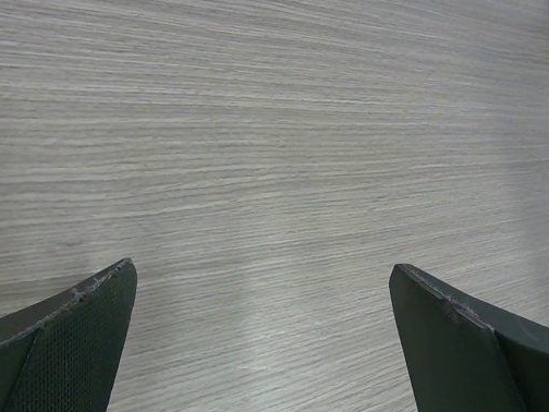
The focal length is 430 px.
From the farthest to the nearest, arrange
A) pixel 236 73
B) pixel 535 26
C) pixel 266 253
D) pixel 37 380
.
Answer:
1. pixel 535 26
2. pixel 236 73
3. pixel 266 253
4. pixel 37 380

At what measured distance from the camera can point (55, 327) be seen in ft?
0.299

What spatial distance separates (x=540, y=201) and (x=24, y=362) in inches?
17.26

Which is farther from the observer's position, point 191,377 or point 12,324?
point 191,377

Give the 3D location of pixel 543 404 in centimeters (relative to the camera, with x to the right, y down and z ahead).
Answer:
(4.4, 3.2, 6.7)

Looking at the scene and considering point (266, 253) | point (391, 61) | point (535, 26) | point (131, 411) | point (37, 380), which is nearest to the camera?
point (37, 380)

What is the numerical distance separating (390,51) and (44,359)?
33.4cm

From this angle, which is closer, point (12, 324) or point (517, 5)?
point (12, 324)

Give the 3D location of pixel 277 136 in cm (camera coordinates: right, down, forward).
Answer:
(0.2, -4.3, 27.1)

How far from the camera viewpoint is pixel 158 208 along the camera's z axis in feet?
0.732

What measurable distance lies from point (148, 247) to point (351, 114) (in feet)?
0.567

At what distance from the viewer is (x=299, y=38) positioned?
0.989 feet

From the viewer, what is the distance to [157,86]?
24.1 centimetres

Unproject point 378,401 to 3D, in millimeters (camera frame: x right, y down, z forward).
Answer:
(64, 120, 257)

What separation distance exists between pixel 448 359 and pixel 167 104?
7.73 inches

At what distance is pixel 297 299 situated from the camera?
248mm

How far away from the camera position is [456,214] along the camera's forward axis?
13.23 inches

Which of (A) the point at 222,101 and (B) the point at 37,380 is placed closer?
(B) the point at 37,380

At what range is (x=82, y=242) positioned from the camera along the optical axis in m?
0.201

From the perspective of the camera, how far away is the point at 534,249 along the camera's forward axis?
1.227 ft

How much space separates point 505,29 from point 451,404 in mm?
462

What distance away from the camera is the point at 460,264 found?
0.323 m

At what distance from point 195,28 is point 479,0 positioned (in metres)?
0.327
